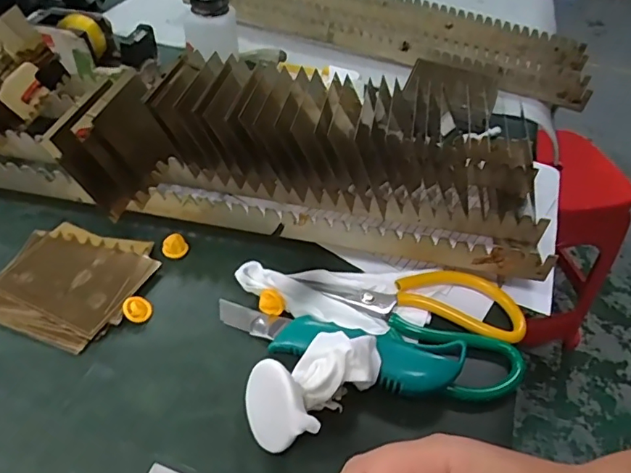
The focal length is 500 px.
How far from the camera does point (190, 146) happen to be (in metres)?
0.403

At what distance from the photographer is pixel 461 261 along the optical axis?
399mm

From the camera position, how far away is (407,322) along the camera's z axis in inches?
14.81

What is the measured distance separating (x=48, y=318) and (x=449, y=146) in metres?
0.391

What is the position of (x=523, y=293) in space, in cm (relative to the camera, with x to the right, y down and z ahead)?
(17.1, 4.7, 41.2)

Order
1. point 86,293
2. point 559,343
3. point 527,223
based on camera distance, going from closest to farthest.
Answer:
point 86,293
point 527,223
point 559,343

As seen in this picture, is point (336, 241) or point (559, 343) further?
point (559, 343)

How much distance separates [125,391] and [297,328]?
0.123 metres

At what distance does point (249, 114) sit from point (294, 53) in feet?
0.755

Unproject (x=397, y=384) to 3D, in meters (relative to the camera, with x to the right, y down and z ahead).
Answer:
(0.054, 0.098, 0.331)

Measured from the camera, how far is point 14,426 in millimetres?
311

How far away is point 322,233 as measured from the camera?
40.4 cm

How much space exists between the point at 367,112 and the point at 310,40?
0.254 m

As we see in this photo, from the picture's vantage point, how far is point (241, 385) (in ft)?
1.089

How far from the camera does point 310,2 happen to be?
667 mm

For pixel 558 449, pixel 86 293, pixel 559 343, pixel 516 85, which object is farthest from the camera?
pixel 559 343

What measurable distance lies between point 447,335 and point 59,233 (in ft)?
1.165

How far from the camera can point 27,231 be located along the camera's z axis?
424 mm

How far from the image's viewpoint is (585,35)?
1636 mm

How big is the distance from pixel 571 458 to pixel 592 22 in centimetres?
138.3

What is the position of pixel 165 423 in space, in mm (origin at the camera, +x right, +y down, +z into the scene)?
(-95, 118, 316)

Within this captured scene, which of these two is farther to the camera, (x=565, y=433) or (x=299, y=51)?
(x=565, y=433)

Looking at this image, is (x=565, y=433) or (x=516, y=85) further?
(x=565, y=433)
